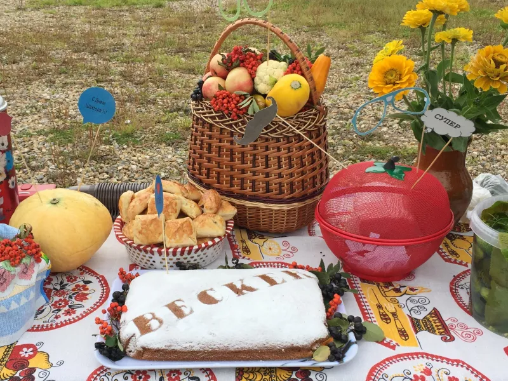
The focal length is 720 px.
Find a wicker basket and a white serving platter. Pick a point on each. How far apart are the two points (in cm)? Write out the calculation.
Wicker basket: at (264, 163), depth ≈ 146.8 cm
White serving platter: at (195, 365), depth ≈ 117.1 cm
Gap in the image plane ≈ 35.8 cm
Depth gap = 146.8 − 117.1 = 29.7 cm
Straight-line distance = √(gap in the image plane² + depth gap²) = √(35.8² + 29.7²) = 46.5 cm
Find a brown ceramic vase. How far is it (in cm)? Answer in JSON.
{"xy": [451, 177], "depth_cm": 144.9}
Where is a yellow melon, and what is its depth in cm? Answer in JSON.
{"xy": [65, 225], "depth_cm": 133.5}
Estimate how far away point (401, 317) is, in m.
1.304
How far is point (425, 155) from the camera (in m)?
1.458
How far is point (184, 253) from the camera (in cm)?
136.4
